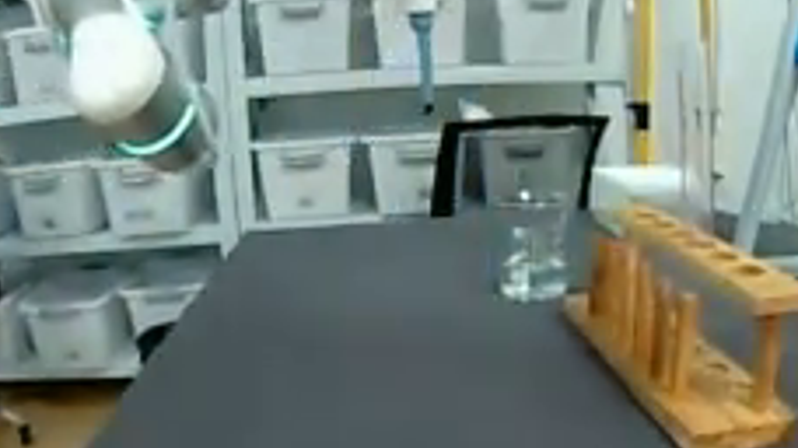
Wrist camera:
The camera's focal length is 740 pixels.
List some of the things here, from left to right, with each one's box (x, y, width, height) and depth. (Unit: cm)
black office chair: [430, 116, 179, 101], 164.7 cm
glass beaker: [497, 186, 77, 115], 60.6 cm

